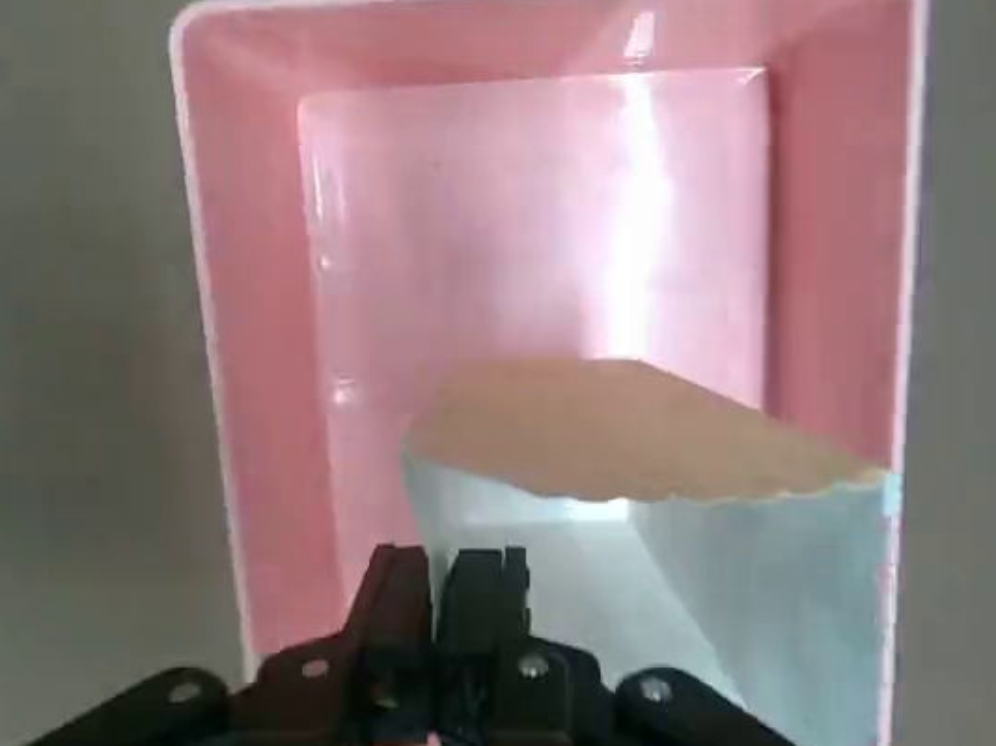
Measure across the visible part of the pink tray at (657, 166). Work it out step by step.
True size ≈ 23.7 cm
Edges: (208, 334), (913, 246)
Apparent size = √((913 - 208)² + (334 - 246)²) = 710 px
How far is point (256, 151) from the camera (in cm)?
28.4
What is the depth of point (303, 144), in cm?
33.1
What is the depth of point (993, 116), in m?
0.320
